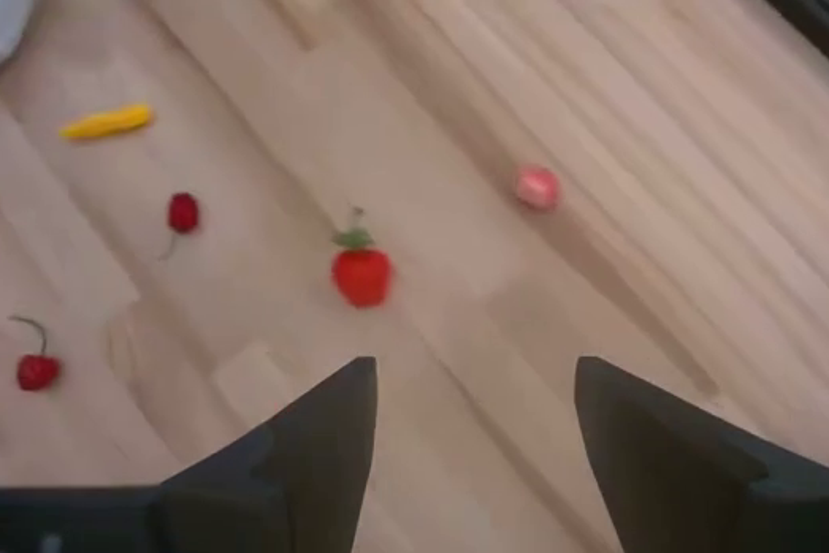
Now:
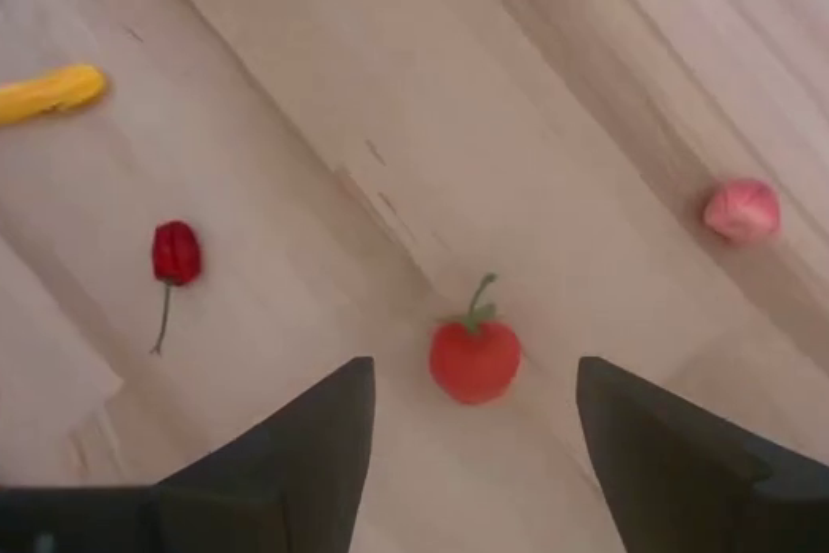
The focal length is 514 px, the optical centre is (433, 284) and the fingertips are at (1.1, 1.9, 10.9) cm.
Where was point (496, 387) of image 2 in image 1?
[374, 290]
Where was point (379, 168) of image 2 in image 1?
[309, 163]
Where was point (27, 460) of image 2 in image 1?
[75, 343]
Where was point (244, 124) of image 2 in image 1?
[231, 138]
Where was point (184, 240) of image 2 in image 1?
[188, 203]
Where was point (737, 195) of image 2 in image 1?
[527, 175]
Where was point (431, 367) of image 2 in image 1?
[337, 282]
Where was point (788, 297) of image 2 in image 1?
[573, 242]
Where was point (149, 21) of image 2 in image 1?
[180, 80]
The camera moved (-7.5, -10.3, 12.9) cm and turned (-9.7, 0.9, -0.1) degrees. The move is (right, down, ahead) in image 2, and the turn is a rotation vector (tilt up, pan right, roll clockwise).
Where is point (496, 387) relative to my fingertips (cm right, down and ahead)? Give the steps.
Match in image 1: (374, 290)
Lens distortion: small
With the camera's turn undone = (374, 290) rotated by (9.7, -0.9, 0.1) degrees = (365, 202)
Shift in y = 202 - 387 = -185 px
Pixels from centre = 202 - 284 = -82 px
Depth = (focal length × move down - pixels from centre × move ahead) / shift = (514 × (-10.3) - (-82) × 12.9) / (-185) = (-5294.2 - (-1057.8)) / (-185) = -4236.4 / (-185) = 22.9 cm
Right of the camera = (x - centre x) × depth / focal length = (496 - 433) × 22.9 / 514 = 2.8 cm
Down from the camera = (y - centre y) × depth / focal length = (387 - 284) × 22.9 / 514 = 4.6 cm
From the fingertips = (right, down, depth) - fingertips = (2.8, 4.6, 22.9) - (1.1, 1.9, 10.9) = (1.7, 2.7, 12.0) cm
If I closed now, would that point be between the fingertips? no
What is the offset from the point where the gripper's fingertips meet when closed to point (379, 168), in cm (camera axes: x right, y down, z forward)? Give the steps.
Match in image 1: (309, 163)
Lens distortion: small
With the camera's turn undone = (309, 163) rotated by (9.7, -0.9, 0.1) degrees = (293, 65)
Shift in y = 65 - 168 = -103 px
Pixels from centre = 65 - 284 = -219 px
Depth = (focal length × move down - pixels from centre × move ahead) / shift = (514 × (-10.3) - (-219) × 12.9) / (-103) = (-5294.2 - (-2825.1)) / (-103) = -2469.1 / (-103) = 24.0 cm
Right of the camera = (x - centre x) × depth / focal length = (379 - 433) × 24.0 / 514 = -2.5 cm
Down from the camera = (y - centre y) × depth / focal length = (168 - 284) × 24.0 / 514 = -5.4 cm
From the fingertips = (right, down, depth) - fingertips = (-2.5, -5.4, 24.0) - (1.1, 1.9, 10.9) = (-3.6, -7.3, 13.1) cm
If I closed now, would that point be between the fingertips? no
